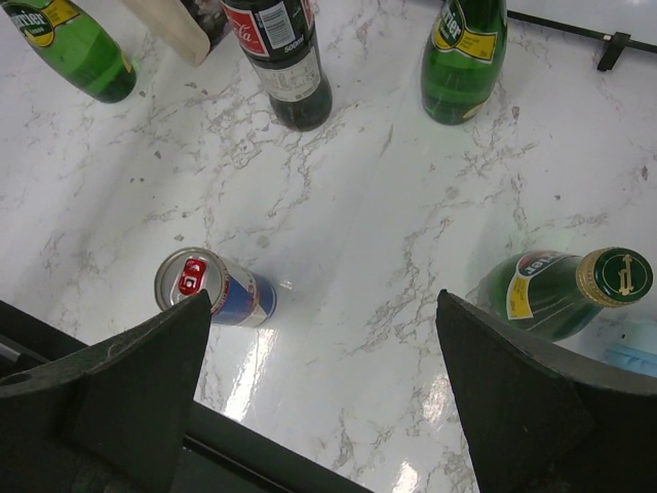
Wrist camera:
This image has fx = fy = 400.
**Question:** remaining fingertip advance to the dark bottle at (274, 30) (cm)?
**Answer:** 22cm

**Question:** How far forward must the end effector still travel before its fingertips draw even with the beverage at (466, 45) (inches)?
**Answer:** 9in

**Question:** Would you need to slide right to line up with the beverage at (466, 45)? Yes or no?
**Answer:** yes

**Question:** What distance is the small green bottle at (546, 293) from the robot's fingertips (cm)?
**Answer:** 16cm

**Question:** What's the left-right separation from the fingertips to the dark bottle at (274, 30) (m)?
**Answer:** left by 0.03m

